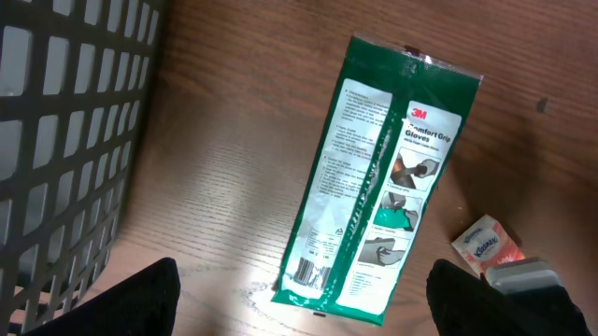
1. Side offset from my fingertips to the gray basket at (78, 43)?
Approximately 10.9 centimeters to the left.
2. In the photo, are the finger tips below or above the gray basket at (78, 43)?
In the photo, the finger tips are below the gray basket at (78, 43).
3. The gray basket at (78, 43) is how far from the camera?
Maybe 14.7 centimeters.
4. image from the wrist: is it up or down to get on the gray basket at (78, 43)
The gripper should go up.
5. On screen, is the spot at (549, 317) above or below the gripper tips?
The spot at (549, 317) appears below the gripper tips in the image.
